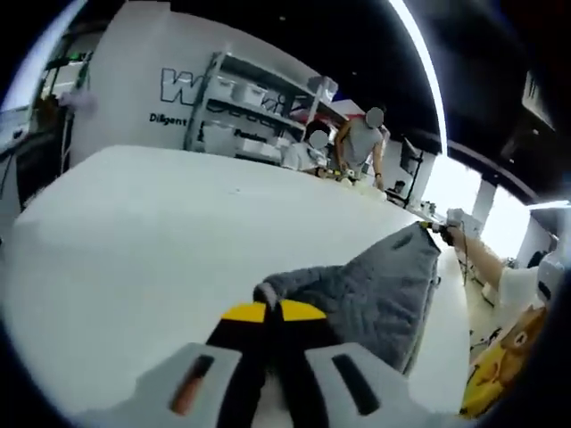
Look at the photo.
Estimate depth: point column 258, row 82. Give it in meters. roughly 2.292 m
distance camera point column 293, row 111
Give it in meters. roughly 2.917 m
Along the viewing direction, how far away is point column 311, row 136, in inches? roughly 70.5 in
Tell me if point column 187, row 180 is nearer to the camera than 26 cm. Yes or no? no
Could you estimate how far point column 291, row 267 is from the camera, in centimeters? roughly 23.8 cm
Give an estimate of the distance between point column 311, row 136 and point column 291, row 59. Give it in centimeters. roughly 195.2 cm
